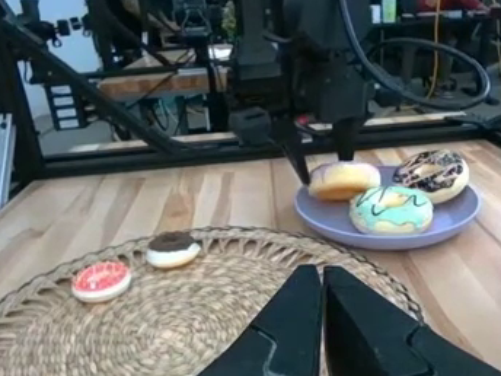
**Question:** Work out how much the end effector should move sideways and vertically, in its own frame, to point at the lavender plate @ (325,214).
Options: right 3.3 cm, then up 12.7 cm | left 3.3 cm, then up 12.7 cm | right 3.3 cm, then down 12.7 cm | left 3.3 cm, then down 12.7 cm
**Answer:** right 3.3 cm, then down 12.7 cm

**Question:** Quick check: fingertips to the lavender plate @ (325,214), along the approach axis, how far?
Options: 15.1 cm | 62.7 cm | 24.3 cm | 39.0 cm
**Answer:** 39.0 cm

